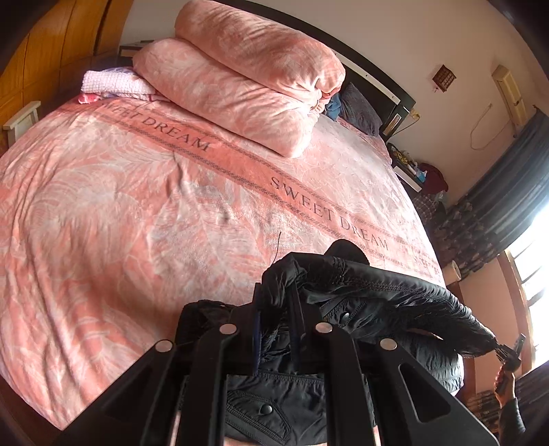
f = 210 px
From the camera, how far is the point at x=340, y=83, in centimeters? 49.0 cm
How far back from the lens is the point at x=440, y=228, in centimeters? 215.6 cm
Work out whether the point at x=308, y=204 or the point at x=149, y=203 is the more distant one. The point at x=308, y=204
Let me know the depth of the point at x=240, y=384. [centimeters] 17.5 cm
